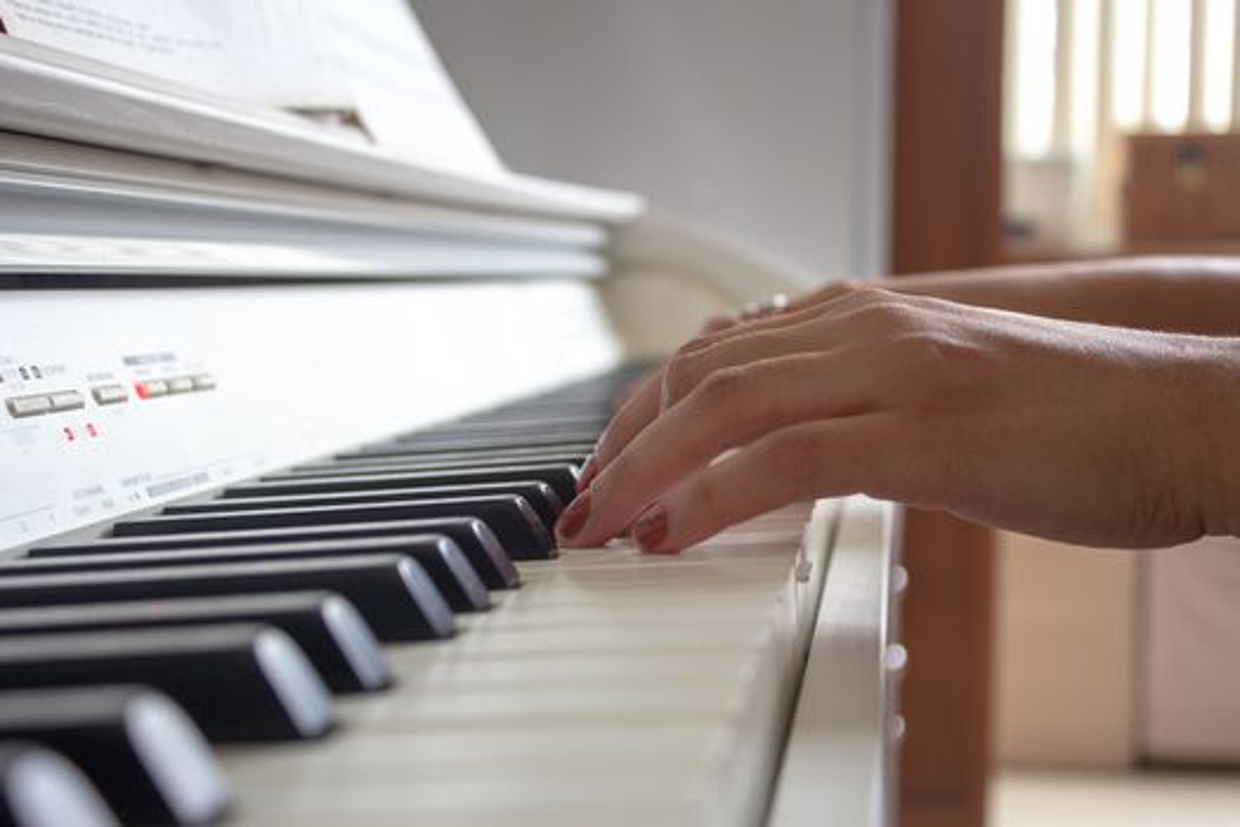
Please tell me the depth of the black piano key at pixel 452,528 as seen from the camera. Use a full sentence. In camera coordinates, the black piano key at pixel 452,528 has a depth of 18.9 inches.
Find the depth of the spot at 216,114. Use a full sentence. The distance between the lens and the spot at 216,114 is 22.0 inches.
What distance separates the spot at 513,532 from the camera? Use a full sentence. In camera coordinates, the spot at 513,532 has a depth of 20.3 inches.
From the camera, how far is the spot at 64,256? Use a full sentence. From the viewpoint of this photo, the spot at 64,256 is 20.7 inches away.
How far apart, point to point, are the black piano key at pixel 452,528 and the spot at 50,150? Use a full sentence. Measured point to point, the black piano key at pixel 452,528 and the spot at 50,150 are 4.7 inches apart.
